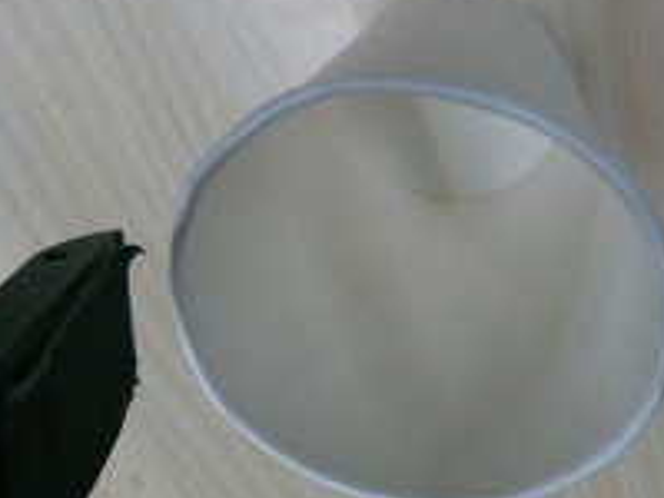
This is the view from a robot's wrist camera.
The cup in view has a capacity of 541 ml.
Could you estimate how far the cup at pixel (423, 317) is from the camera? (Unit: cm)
13.9 cm

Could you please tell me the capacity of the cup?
541 ml

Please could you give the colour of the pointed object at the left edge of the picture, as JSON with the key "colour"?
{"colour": "black"}

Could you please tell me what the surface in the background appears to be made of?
Wood, or a wood-look material

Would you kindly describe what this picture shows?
An empty white cup lies on its side on a pale wood-grain surface with its open rim facing the camera, and a dark, pointed object, probably part of the gripper, is at the lower left.

